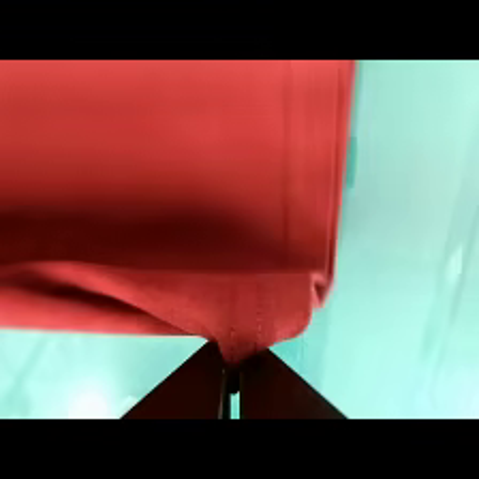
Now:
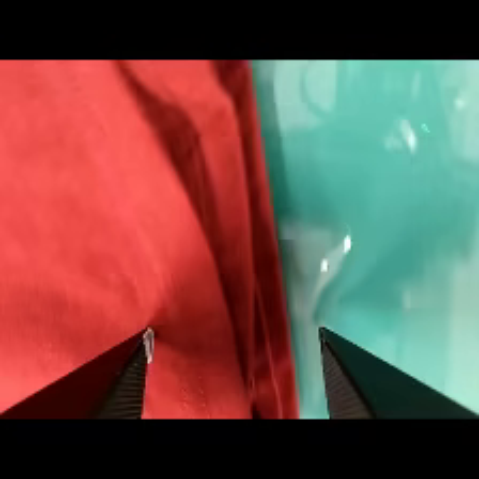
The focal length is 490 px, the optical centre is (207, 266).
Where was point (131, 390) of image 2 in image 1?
on the gripper
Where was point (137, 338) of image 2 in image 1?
on the gripper
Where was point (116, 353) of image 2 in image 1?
on the gripper
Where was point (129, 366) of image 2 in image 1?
on the gripper
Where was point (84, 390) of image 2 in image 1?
on the gripper
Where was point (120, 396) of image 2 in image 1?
on the gripper
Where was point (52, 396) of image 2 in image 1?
on the gripper
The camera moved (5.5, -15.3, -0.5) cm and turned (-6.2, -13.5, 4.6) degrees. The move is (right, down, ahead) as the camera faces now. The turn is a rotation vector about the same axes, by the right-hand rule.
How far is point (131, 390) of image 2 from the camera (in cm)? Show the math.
Match in image 1: it moves with the camera, so can't triangulate
Depth by eye ~ 14.3 cm
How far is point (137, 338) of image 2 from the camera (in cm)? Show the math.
Match in image 1: it moves with the camera, so can't triangulate
Depth by eye ~ 15.6 cm
